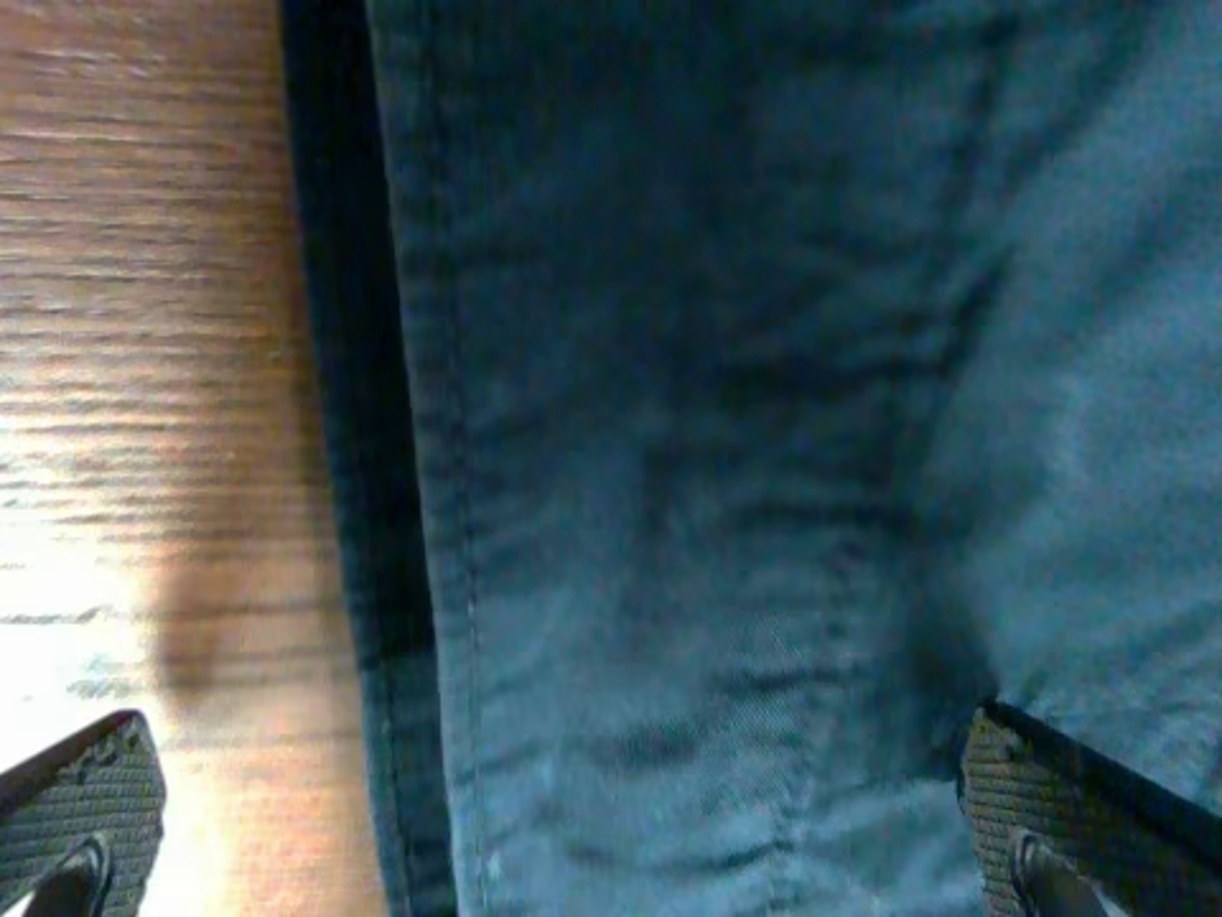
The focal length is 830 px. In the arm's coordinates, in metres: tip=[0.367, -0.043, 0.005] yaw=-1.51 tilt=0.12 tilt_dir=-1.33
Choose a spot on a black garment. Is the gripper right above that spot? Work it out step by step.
Black garment: pixel (846, 296)
Going straight down, the gripper lands at: (548, 673)
Offset right in the picture ≈ 0.035 m
Offset up in the picture ≈ 0.049 m
Picture right, in the arm's axes = (cos(yaw), sin(yaw)) = (cos(-1.51), sin(-1.51)) = (0.061, -0.998)
Picture up, in the arm's axes = (-sin(yaw), cos(yaw)) = (0.998, 0.061)
Move = offset right * picture right + offset up * picture up = 0.035 * (0.061, -0.998) + 0.049 * (0.998, 0.061) = (0.051, -0.032) m
New position = tip + move = (0.367, -0.043) + (0.051, -0.032) = (0.418, -0.075) m
Length of the move = sqrt(0.051^2 + (-0.032)^2) = 0.060 m
Lined up (within 0.02 m)? 0.060 >= 0.02, so no
